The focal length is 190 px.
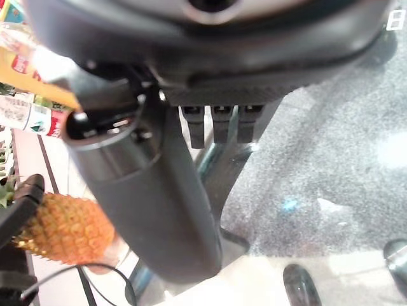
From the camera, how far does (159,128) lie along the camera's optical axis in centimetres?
7.0

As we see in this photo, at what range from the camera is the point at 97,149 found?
0.06m

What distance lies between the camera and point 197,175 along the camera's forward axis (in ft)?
0.32

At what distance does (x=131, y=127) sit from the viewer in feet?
0.20

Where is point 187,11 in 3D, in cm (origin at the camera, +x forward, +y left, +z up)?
(4.3, 0.3, 3.3)

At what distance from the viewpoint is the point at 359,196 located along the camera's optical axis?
0.17 meters

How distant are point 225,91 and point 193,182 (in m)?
0.05

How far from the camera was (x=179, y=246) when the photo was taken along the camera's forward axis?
0.333 feet

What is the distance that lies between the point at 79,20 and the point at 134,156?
37mm

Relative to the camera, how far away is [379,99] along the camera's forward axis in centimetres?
17.6

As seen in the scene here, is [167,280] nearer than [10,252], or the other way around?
[167,280]

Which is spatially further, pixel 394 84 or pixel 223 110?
pixel 394 84

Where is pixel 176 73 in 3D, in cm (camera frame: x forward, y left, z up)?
(5.2, 0.7, 2.3)

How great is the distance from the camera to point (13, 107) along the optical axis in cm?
34.6

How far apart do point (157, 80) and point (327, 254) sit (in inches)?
8.11

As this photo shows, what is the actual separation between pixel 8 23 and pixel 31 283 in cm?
40.3

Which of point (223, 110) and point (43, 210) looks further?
point (43, 210)
